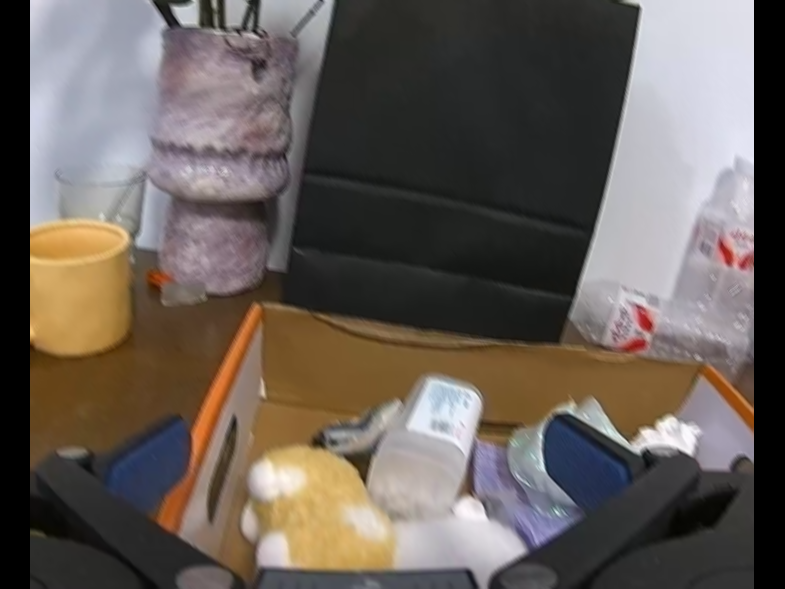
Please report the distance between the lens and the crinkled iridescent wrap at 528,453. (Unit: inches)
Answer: Roughly 11.9 inches
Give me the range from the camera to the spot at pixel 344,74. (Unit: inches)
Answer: Roughly 16.3 inches
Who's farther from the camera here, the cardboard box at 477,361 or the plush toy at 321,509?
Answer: The cardboard box
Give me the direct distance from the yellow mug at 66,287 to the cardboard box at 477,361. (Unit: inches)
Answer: Roughly 11.3 inches
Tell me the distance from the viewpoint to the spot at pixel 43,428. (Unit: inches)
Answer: Roughly 11.3 inches
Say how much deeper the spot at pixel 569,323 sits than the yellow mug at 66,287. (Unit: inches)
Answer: Roughly 9.0 inches
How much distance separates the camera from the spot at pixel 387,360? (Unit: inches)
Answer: Roughly 13.9 inches
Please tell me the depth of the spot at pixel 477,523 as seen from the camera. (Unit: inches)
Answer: Roughly 9.1 inches
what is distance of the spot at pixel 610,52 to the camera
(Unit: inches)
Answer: Roughly 15.6 inches
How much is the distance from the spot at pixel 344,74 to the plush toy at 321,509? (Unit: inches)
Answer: Roughly 13.1 inches
